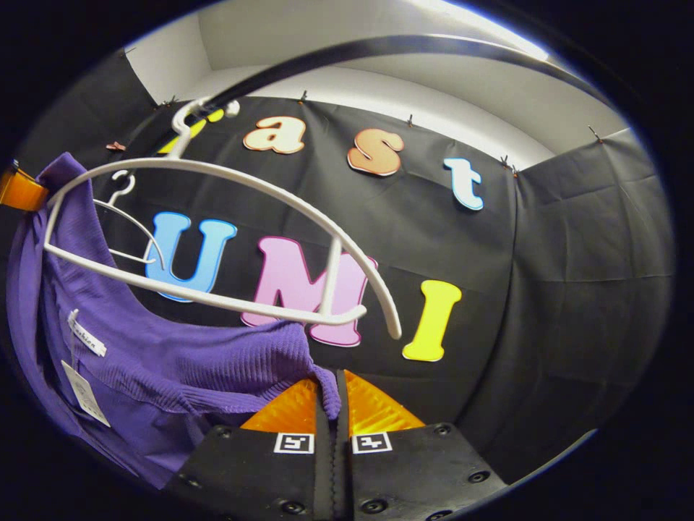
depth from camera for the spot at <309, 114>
77.7 centimetres
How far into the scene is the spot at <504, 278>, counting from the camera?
80.2 centimetres
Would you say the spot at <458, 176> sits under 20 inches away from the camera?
No
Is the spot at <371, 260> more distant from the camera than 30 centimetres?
Yes
